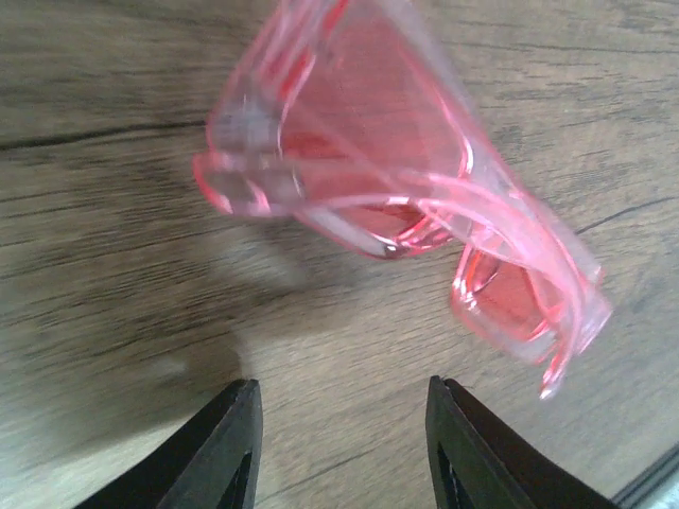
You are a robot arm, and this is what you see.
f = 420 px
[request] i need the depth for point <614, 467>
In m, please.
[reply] 0.288 m
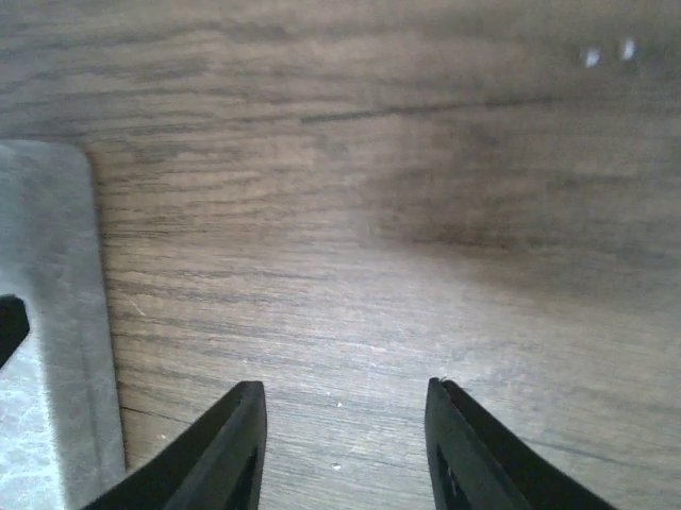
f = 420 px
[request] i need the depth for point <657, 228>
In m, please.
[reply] 0.109 m
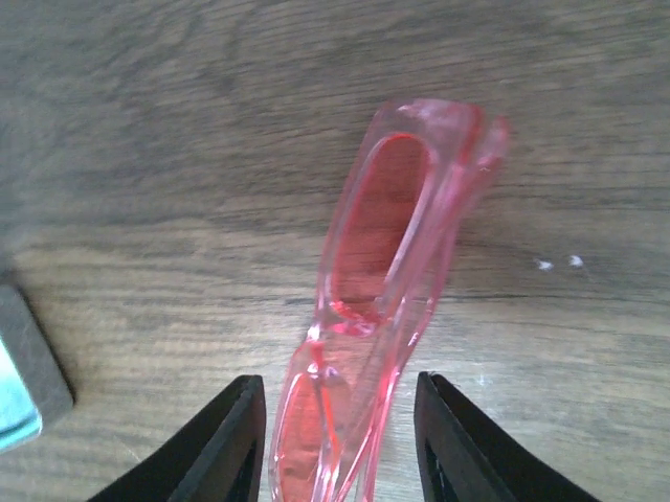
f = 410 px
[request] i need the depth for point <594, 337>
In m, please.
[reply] 0.116 m
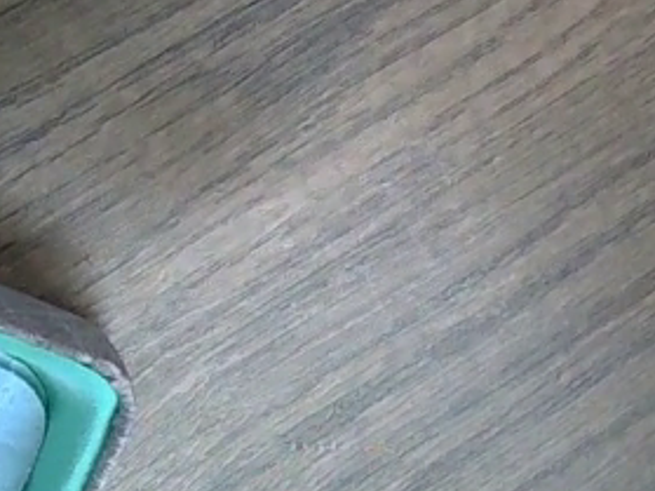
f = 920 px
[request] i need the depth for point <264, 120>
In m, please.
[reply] 0.130 m
